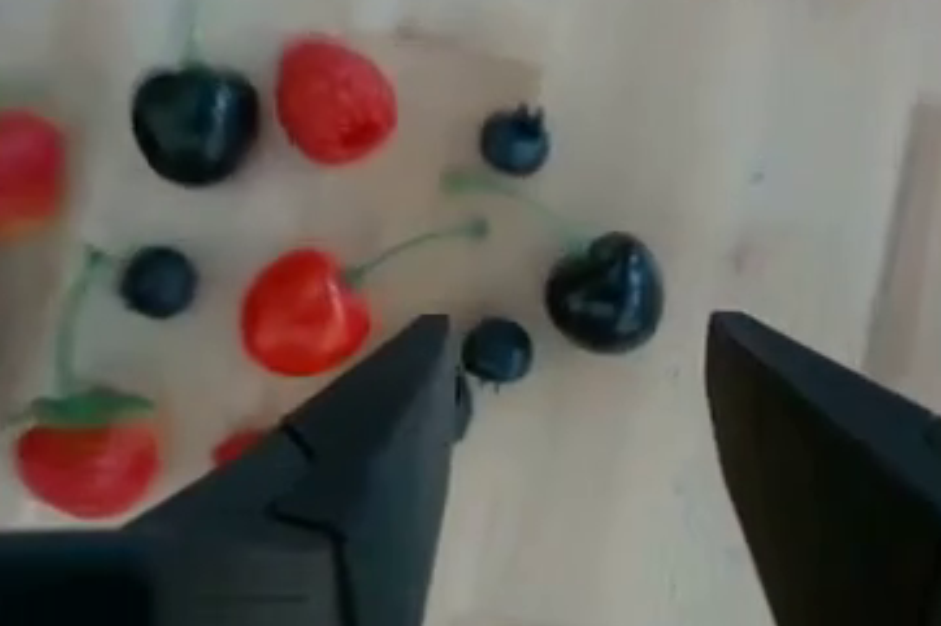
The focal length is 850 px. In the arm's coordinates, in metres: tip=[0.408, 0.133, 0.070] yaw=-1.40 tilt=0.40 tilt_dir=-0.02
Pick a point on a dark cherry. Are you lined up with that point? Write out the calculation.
Dark cherry: at (604, 289)
Where the gripper would land: (539, 314)
Error right in the image ≈ 0.013 m
Error up in the image ≈ 0.006 m
Image right, in the arm's axes = (cos(yaw), sin(yaw)) = (cos(-1.40), sin(-1.40)) = (0.170, -0.985)
Image up, in the arm's axes = (-sin(yaw), cos(yaw)) = (0.985, 0.170)
Move = error right × image right + error up × image up = 0.013 × (0.170, -0.985) + 0.006 × (0.985, 0.170) = (0.008, -0.012) m
Target = tip + move = (0.408, 0.133) + (0.008, -0.012) = (0.416, 0.121) m
Length of the move = √(0.008² + (-0.012)²) = 0.014 m
Lined up (within 0.02 m)? 0.014 < 0.02, so yes
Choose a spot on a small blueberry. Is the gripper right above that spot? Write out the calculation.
Small blueberry: at (500, 351)
Where the gripper would land: (539, 314)
Error right in the image ≈ -0.008 m
Error up in the image ≈ -0.008 m
Image right, in the arm's axes = (cos(yaw), sin(yaw)) = (cos(-1.40), sin(-1.40)) = (0.170, -0.985)
Image up, in the arm's axes = (-sin(yaw), cos(yaw)) = (0.985, 0.170)
Move = error right × image right + error up × image up = -0.008 × (0.170, -0.985) + (-0.008) × (0.985, 0.170) = (-0.009, 0.007) m
Target = tip + move = (0.408, 0.133) + (-0.009, 0.007) = (0.399, 0.140) m
Length of the move = √((-0.009)² + 0.007²) = 0.011 m
Lined up (within 0.02 m)? 0.011 < 0.02, so yes
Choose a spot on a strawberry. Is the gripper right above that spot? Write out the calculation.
Strawberry: at (331, 102)
Where the gripper would land: (539, 314)
Error right in the image ≈ -0.042 m
Error up in the image ≈ 0.043 m
Image right, in the arm's axes = (cos(yaw), sin(yaw)) = (cos(-1.40), sin(-1.40)) = (0.170, -0.985)
Image up, in the arm's axes = (-sin(yaw), cos(yaw)) = (0.985, 0.170)
Move = error right × image right + error up × image up = -0.042 × (0.170, -0.985) + 0.043 × (0.985, 0.170) = (0.035, 0.049) m
Target = tip + move = (0.408, 0.133) + (0.035, 0.049) = (0.443, 0.182) m
Length of the move = √(0.035² + 0.049²) = 0.060 m
Lined up (within 0.02 m)? 0.060 ≥ 0.02, so no
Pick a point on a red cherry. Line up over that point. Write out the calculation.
Red cherry: at (302, 310)
Where the gripper would land: (539, 314)
Error right in the image ≈ -0.047 m
Error up in the image ≈ 0.002 m
Image right, in the arm's axes = (cos(yaw), sin(yaw)) = (cos(-1.40), sin(-1.40)) = (0.170, -0.985)
Image up, in the arm's axes = (-sin(yaw), cos(yaw)) = (0.985, 0.170)
Move = error right × image right + error up × image up = -0.047 × (0.170, -0.985) + 0.002 × (0.985, 0.170) = (-0.006, 0.047) m
Target = tip + move = (0.408, 0.133) + (-0.006, 0.047) = (0.402, 0.180) m
Length of the move = √((-0.006)² + 0.047²) = 0.047 m
Lined up before moving (within 0.02 m)? 0.047 ≥ 0.02, so no
